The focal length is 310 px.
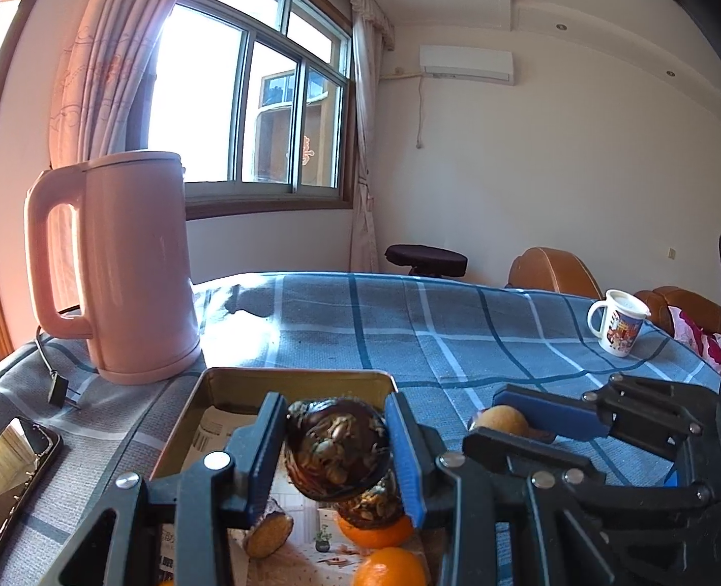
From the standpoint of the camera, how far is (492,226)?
2.336 metres

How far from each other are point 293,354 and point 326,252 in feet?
6.166

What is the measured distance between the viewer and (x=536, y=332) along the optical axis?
449 millimetres

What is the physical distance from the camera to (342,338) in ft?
1.227

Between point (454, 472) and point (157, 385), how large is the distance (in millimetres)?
289

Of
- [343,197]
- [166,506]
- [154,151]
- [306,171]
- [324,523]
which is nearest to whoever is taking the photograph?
[166,506]

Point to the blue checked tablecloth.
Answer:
(445, 330)

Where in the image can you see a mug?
[619,321]

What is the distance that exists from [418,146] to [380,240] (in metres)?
0.896

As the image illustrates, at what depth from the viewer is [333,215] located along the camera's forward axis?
2186mm

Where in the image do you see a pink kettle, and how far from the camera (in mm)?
[132,270], 232 mm

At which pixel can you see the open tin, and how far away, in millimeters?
[294,375], 230 millimeters

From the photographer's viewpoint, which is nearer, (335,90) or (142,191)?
(142,191)

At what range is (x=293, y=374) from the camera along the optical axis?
9.05 inches

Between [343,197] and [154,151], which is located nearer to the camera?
[154,151]

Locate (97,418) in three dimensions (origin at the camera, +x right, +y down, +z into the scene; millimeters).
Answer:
(-224, 102, 178)

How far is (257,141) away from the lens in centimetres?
144.6

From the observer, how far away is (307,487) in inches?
3.77

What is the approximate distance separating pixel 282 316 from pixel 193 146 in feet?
3.704

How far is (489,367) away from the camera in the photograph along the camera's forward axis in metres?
0.345

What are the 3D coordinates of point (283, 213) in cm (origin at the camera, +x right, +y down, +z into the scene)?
(-41.5, -44.6, 164.7)
